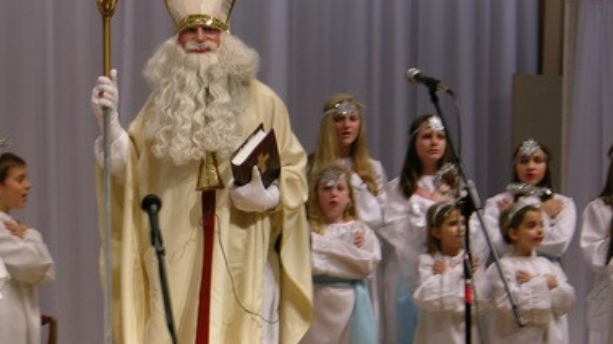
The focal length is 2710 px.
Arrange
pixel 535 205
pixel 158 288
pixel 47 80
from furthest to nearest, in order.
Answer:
pixel 47 80 → pixel 535 205 → pixel 158 288

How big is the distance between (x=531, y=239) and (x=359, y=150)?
1589mm

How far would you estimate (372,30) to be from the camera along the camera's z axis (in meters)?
18.7

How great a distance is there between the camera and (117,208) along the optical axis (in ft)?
40.9

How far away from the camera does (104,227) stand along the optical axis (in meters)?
11.5

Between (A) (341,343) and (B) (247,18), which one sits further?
(B) (247,18)

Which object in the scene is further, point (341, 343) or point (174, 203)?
point (341, 343)

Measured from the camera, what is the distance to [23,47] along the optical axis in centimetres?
1751

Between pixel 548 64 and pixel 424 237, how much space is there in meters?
3.89

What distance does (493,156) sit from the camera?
18916 millimetres

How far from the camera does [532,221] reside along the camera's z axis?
562 inches

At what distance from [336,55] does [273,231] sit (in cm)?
624

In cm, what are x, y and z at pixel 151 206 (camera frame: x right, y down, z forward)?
(-49, 11, 857)

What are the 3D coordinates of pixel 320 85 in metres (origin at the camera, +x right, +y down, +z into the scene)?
(0.09, -0.59, 18.50)

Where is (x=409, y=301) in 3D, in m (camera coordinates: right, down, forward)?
(0.58, 0.73, 15.34)

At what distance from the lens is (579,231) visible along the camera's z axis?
17335mm

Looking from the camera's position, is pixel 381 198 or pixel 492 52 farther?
pixel 492 52

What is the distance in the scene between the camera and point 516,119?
1797 centimetres

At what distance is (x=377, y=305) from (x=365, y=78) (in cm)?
350

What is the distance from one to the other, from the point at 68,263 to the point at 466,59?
3.21m

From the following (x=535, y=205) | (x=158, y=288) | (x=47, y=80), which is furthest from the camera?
(x=47, y=80)

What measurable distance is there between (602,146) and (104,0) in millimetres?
7087

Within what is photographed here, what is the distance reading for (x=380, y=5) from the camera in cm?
1867
